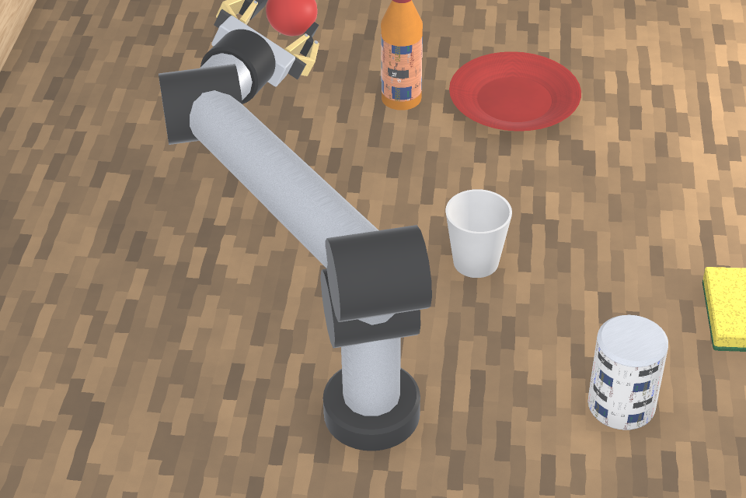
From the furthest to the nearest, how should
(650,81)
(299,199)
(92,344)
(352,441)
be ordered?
(650,81) > (92,344) > (352,441) > (299,199)

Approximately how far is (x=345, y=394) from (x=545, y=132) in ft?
1.880

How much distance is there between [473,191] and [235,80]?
323mm

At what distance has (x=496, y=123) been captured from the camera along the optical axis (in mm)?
1864

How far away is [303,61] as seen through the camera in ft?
5.530

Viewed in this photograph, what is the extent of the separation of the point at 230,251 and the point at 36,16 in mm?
619

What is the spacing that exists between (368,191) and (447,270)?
17.6 cm

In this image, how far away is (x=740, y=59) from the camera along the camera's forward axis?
6.514 ft

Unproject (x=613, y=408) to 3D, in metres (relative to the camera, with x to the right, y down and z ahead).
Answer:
(0.257, 0.170, 1.470)

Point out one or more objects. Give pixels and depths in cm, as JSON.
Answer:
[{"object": "plate", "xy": [515, 91], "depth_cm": 192.9}]

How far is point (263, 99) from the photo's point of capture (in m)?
1.928

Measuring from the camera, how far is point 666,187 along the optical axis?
1.782m

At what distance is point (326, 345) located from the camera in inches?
62.53

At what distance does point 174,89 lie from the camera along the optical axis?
152.0 centimetres

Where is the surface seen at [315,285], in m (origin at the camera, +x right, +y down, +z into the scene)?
(-0.069, 0.044, 1.659)

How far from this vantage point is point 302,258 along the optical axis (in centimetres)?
169.4

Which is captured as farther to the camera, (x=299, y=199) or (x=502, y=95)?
(x=502, y=95)

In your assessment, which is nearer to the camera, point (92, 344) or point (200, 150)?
point (92, 344)
